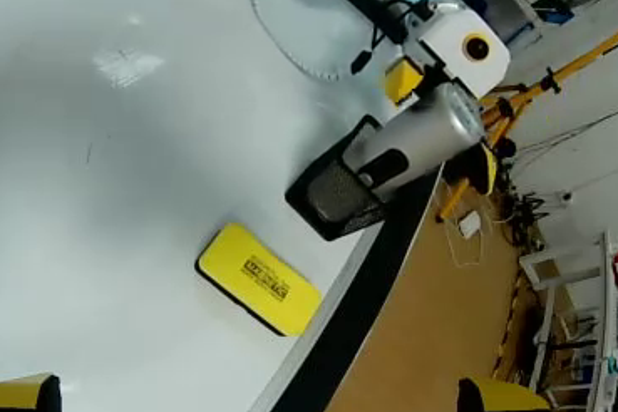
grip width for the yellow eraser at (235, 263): 5.2cm
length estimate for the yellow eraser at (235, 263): 11.0cm
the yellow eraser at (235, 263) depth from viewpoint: 29.5cm
